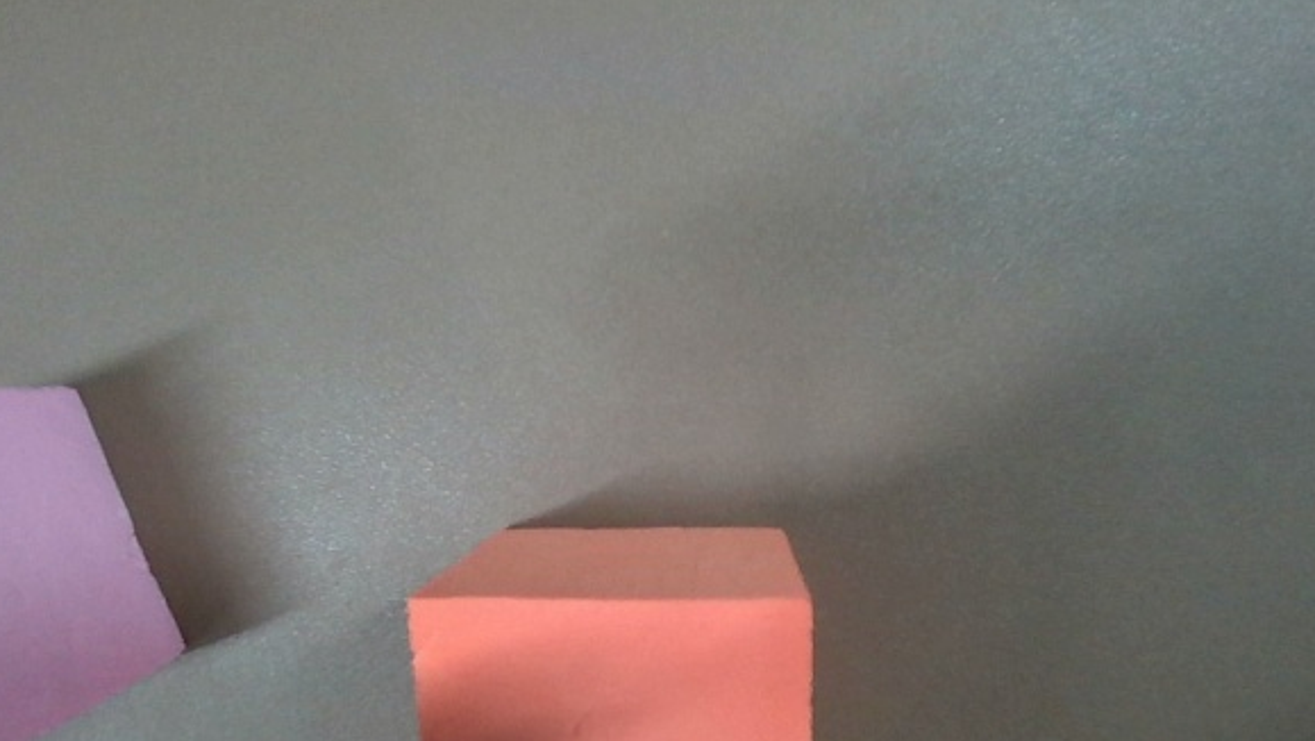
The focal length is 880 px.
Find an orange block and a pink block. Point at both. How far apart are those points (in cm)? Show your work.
Orange block: at (614, 678), depth ≈ 13.7 cm
Pink block: at (73, 626), depth ≈ 17.1 cm
Offset in the image plane ≈ 10.9 cm
Depth offset = 17.1 − 13.7 = 3.4 cm
Straight-line distance = √(offset in the image plane² + depth offset²) = √(10.9² + 3.4²) = 11.4 cm
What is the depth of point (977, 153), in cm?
18.1
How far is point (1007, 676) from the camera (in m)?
0.20
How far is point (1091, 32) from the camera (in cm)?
17.7
